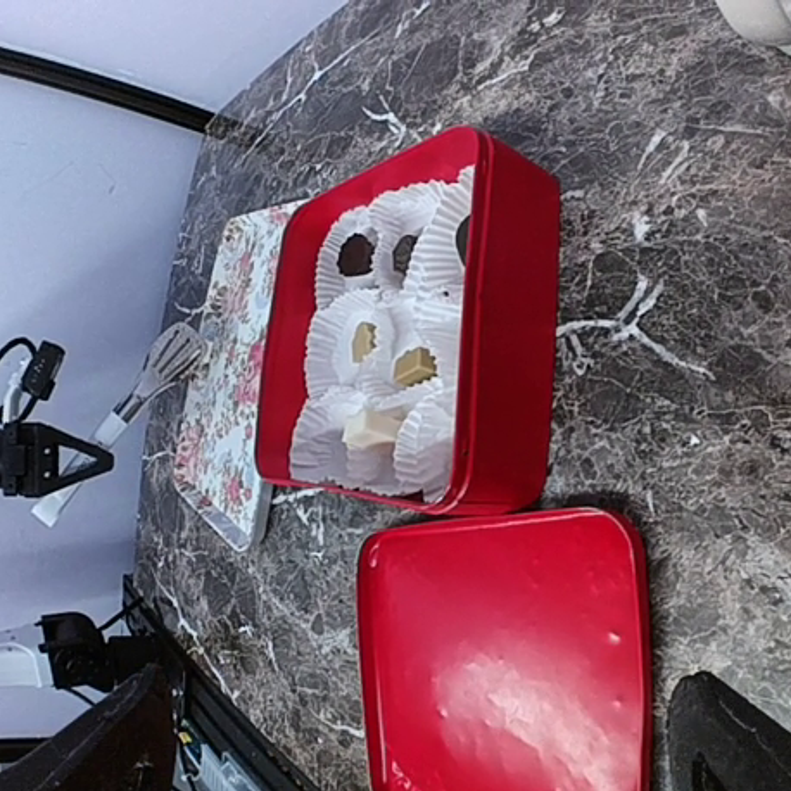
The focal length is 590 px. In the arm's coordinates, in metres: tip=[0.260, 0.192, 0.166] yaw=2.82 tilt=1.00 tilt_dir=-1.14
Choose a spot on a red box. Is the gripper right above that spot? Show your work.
Red box: at (510, 310)
Spot straight below the gripper: (724, 608)
Error right in the image ≈ -0.073 m
Error up in the image ≈ 0.131 m
Image right, in the arm's axes = (cos(yaw), sin(yaw)) = (cos(2.82), sin(2.82)) = (-0.949, 0.316)
Image up, in the arm's axes = (-sin(yaw), cos(yaw)) = (-0.316, -0.949)
Move = error right * image right + error up * image up = -0.073 * (-0.949, 0.316) + 0.131 * (-0.316, -0.949) = (0.028, -0.147) m
Goal = tip + move = (0.260, 0.192) + (0.028, -0.147) = (0.288, 0.045) m
Length of the move = sqrt(0.028^2 + (-0.147)^2) = 0.150 m
Lined up (within 0.02 m)? 0.150 >= 0.02, so no
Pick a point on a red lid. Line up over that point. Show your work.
Red lid: at (506, 626)
Spot straight below the gripper: (724, 608)
Error right in the image ≈ -0.109 m
Error up in the image ≈ -0.011 m
Image right, in the arm's axes = (cos(yaw), sin(yaw)) = (cos(2.82), sin(2.82)) = (-0.949, 0.316)
Image up, in the arm's axes = (-sin(yaw), cos(yaw)) = (-0.316, -0.949)
Move = error right * image right + error up * image up = -0.109 * (-0.949, 0.316) + (-0.011) * (-0.316, -0.949) = (0.107, -0.024) m
Goal = tip + move = (0.260, 0.192) + (0.107, -0.024) = (0.367, 0.168) m
Length of the move = sqrt(0.107^2 + (-0.024)^2) = 0.110 m
Already lined up (within 0.02 m)? 0.110 >= 0.02, so no
